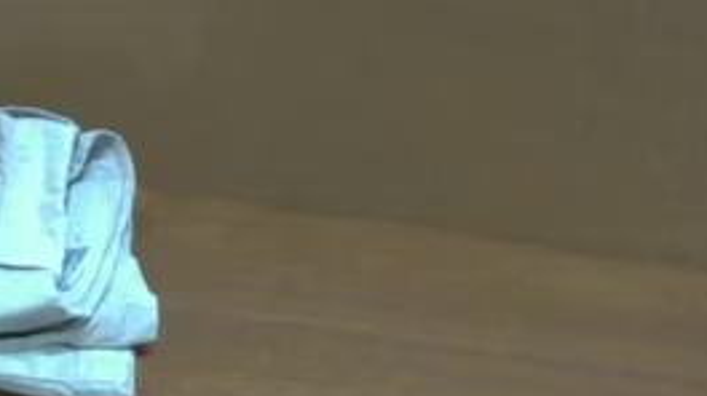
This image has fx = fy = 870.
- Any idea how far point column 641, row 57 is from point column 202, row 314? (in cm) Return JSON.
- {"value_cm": 33.0}
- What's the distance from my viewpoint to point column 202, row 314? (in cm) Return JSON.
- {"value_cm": 46.6}
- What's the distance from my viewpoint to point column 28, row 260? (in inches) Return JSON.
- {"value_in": 16.7}
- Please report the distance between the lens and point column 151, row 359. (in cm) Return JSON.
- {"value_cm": 41.5}
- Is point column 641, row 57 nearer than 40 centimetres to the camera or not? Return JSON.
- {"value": false}
